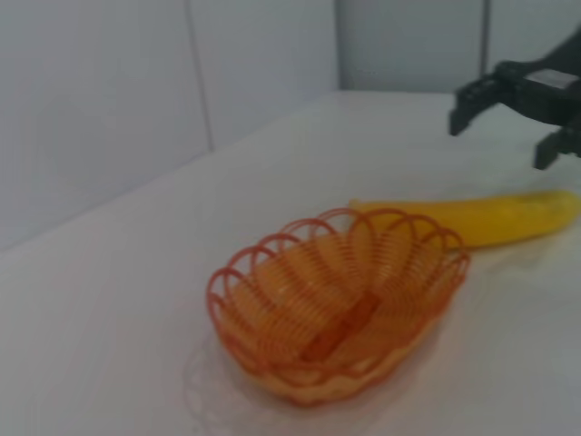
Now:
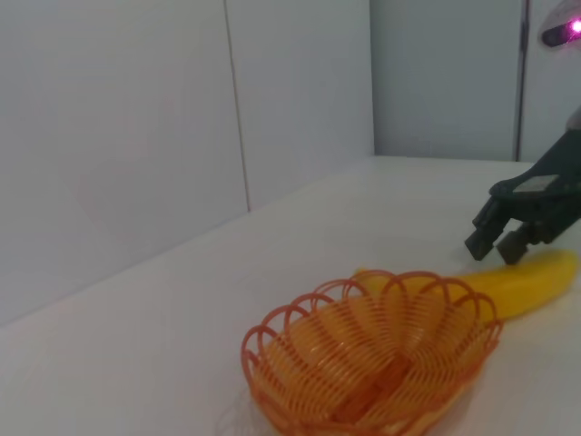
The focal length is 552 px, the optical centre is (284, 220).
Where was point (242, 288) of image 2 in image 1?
[206, 230]
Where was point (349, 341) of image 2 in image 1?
[317, 281]
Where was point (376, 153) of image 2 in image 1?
[339, 87]
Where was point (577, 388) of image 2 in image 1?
[542, 318]
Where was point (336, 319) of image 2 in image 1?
[303, 259]
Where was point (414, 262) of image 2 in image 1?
[380, 199]
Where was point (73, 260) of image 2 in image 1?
[23, 205]
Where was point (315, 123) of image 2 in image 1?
[277, 55]
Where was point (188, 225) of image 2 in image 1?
[146, 166]
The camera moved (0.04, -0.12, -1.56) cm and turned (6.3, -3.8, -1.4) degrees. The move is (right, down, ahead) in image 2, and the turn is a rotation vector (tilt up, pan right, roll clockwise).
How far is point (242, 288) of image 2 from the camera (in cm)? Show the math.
Same point in image 1: (206, 230)
Lens distortion: small
With the camera's turn undone = (206, 230) rotated by (-6.3, 3.8, 1.4) degrees = (242, 289)
Disparity in y = 289 - 288 = 1 px, too small to triangulate
Depth by eye ~ 51.1 cm
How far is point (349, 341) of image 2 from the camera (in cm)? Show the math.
Same point in image 1: (317, 281)
Lens distortion: small
With the camera's turn undone = (317, 281) rotated by (-6.3, 3.8, 1.4) degrees = (353, 345)
Disparity in x = 353 - 349 = 4 px, too small to triangulate
Depth by eye ~ 36.0 cm
